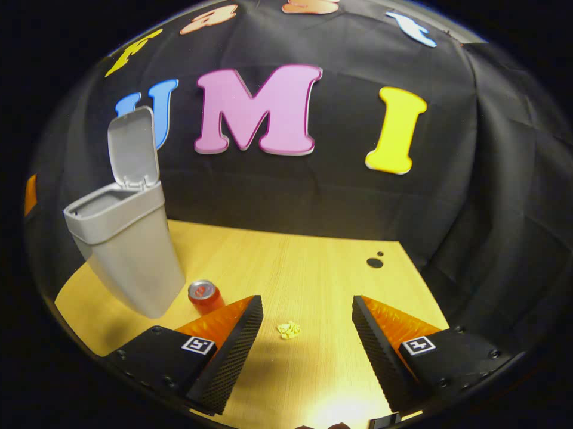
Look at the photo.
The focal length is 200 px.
depth at the spot at 348,148 - 0.486 meters
depth reading for the spot at 174,195 - 0.619 meters
the spot at 400,187 → the spot at 411,106 length - 0.314 meters
the spot at 411,106 camera depth - 0.382 meters
the spot at 311,255 → the spot at 289,164 length - 0.320 meters
distance from the spot at 348,148 to the spot at 456,186 - 0.476 meters
the spot at 311,255 depth estimate - 0.573 meters
